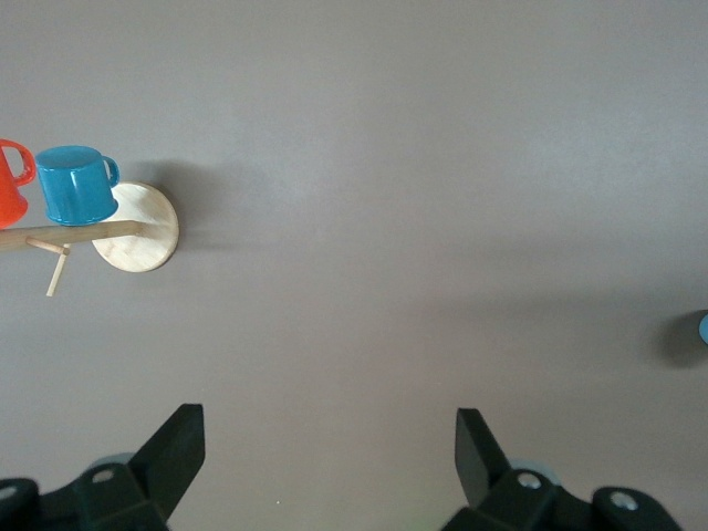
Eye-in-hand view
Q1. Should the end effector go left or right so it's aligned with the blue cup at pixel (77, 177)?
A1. left

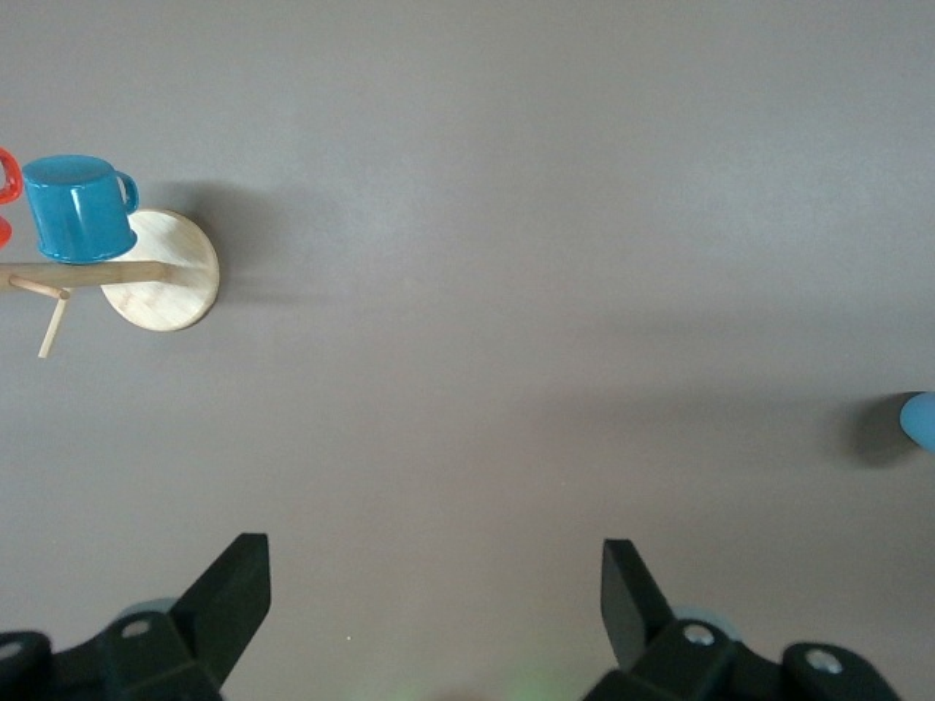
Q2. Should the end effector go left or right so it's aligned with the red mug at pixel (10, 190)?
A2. left

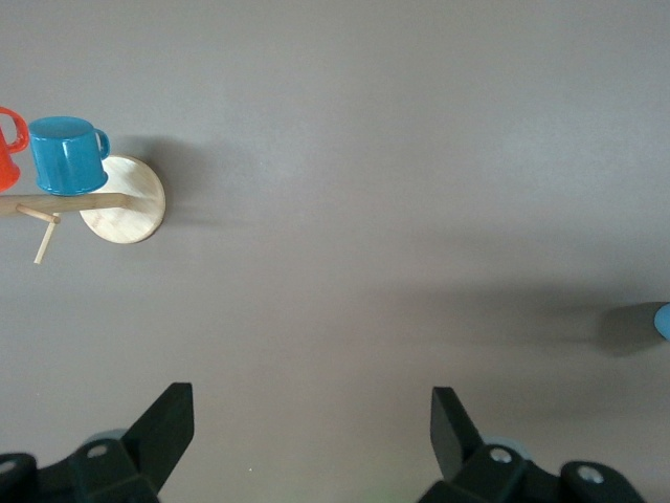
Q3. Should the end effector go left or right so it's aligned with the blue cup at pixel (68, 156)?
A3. left

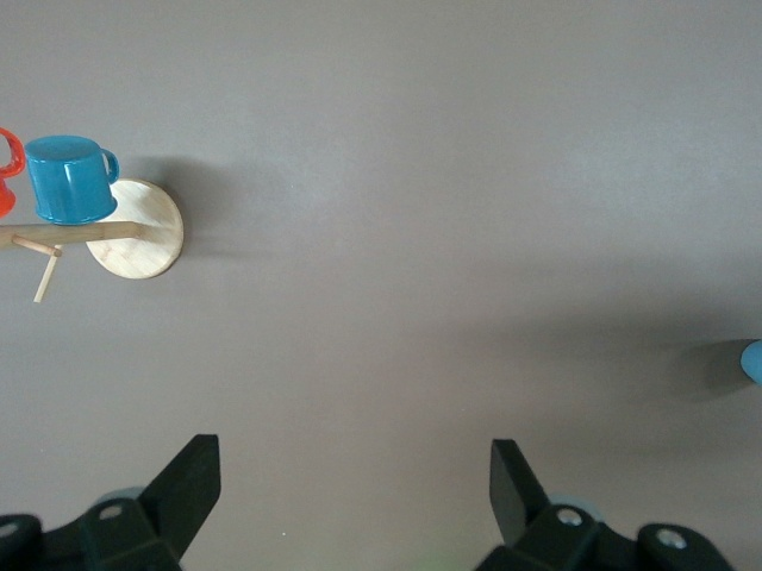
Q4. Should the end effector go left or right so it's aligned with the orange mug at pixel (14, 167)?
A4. left

